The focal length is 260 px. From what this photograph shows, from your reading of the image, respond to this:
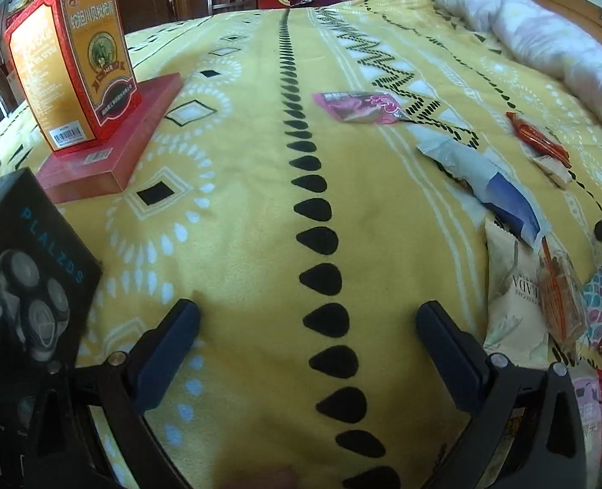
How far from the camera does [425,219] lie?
124 millimetres

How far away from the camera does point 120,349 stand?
81mm

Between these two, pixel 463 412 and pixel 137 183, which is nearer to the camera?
pixel 463 412

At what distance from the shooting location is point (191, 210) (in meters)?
0.121

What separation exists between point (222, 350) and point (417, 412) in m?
0.076

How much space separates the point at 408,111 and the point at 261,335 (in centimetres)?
21.6

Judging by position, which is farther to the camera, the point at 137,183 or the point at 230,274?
the point at 137,183

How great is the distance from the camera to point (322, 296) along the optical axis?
0.332 ft

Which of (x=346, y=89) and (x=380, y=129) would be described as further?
(x=346, y=89)

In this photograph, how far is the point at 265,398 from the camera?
7.7 cm

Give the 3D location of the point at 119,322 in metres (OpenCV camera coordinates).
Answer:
(-0.079, 0.035, 0.088)

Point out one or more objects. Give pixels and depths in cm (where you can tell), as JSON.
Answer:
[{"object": "pink packet", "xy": [360, 107], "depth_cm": 18.5}, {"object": "black shaver box", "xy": [17, 269]}, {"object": "cream packet", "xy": [512, 290], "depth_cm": 9.5}, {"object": "orange-red carton", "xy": [74, 63]}, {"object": "yellow patterned blanket", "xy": [244, 227], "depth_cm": 11.7}, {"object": "rolled pale quilt", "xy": [560, 38]}]

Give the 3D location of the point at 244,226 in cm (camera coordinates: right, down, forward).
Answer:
(-2.6, -0.8, 11.7)

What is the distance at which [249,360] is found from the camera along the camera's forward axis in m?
0.085

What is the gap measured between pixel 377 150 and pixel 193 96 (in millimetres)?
172

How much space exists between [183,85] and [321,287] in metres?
0.249

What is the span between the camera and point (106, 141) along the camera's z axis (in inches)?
5.63

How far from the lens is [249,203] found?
0.413 feet
